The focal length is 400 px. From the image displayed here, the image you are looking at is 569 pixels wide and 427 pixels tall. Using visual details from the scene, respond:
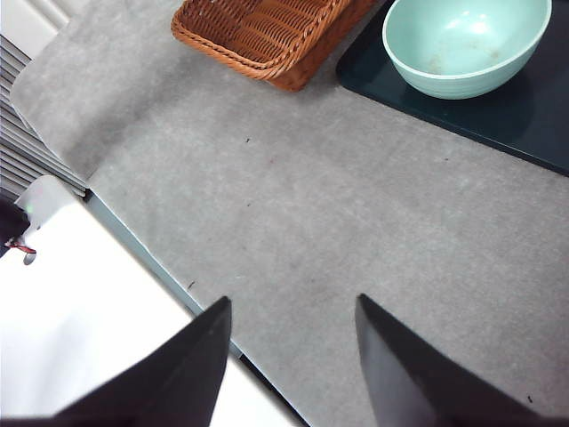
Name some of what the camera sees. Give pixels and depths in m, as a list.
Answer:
- bowl (465, 44): 0.364 m

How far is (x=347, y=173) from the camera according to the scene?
360 millimetres

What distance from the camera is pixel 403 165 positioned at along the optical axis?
34.3cm

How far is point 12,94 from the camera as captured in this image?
0.651 meters

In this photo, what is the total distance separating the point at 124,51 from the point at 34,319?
38.1 cm

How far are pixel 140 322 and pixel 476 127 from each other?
1.114ft

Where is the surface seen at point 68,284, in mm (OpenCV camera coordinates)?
(-234, 76, 424)

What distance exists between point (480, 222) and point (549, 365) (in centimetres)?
10.3

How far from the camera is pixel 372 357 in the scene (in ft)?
0.332

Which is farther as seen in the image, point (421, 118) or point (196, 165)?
point (196, 165)

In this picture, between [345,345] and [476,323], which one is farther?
[345,345]

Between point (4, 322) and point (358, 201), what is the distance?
0.402 m

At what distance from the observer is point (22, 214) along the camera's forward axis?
0.487 metres

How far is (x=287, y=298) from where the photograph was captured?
0.330 metres

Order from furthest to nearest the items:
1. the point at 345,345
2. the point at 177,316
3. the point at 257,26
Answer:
the point at 257,26
the point at 177,316
the point at 345,345

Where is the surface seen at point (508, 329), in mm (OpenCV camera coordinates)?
(143, 77, 265)

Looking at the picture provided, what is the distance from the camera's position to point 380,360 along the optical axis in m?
0.096

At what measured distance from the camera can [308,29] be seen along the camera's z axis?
36.1 cm
